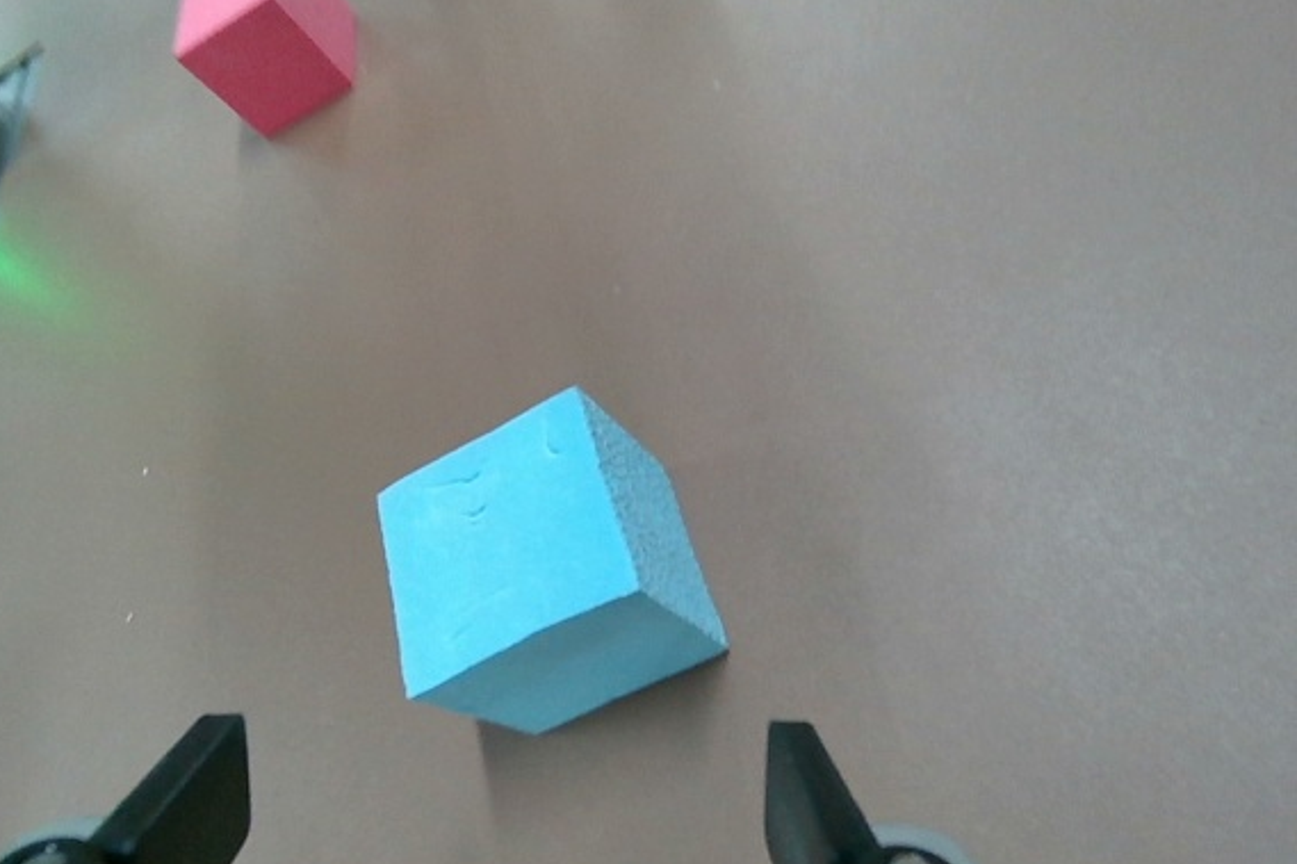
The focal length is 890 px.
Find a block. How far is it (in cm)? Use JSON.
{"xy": [550, 596], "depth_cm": 19.6}
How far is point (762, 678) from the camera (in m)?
0.227
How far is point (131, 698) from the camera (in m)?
0.332
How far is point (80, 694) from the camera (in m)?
0.345
